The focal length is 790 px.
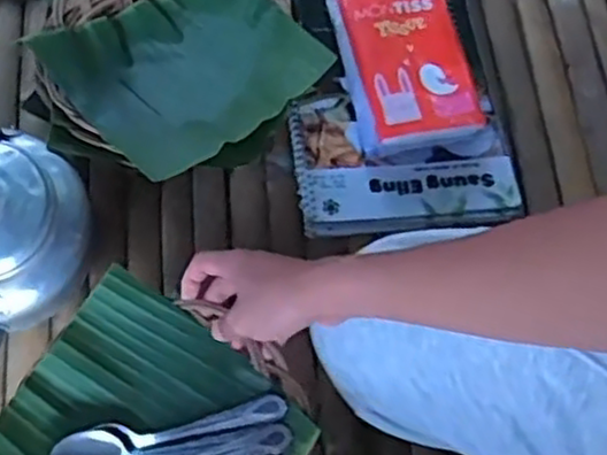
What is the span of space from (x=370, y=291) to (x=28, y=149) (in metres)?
0.350

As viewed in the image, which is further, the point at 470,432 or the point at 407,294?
the point at 470,432

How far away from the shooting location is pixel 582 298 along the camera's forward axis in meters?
0.455

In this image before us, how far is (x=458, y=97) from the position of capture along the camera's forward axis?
823mm

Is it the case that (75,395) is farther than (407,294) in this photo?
Yes

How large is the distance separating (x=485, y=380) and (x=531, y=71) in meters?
0.441

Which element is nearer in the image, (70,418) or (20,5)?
(70,418)

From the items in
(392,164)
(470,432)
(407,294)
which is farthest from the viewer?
(392,164)

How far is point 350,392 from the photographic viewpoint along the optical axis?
0.692 meters

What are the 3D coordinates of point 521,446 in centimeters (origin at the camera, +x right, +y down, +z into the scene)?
(14.5, 14.8, 58.7)

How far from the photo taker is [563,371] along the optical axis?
553 millimetres

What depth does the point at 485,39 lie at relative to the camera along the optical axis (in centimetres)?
90.0

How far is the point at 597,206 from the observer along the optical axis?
0.446 meters

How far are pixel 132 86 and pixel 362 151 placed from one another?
9.59 inches

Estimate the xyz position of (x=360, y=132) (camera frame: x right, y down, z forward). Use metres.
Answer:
(0.055, -0.098, 0.821)

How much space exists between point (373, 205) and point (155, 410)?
0.970 feet

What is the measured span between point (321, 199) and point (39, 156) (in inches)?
11.04

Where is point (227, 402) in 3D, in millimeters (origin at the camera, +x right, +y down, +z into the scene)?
(-67, 147, 681)

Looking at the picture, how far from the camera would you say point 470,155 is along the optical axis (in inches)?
32.98

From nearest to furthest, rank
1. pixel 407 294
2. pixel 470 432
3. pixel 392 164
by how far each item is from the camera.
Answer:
pixel 407 294, pixel 470 432, pixel 392 164

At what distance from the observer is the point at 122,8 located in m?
0.787

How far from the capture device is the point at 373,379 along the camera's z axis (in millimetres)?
643

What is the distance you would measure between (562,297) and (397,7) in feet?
1.536
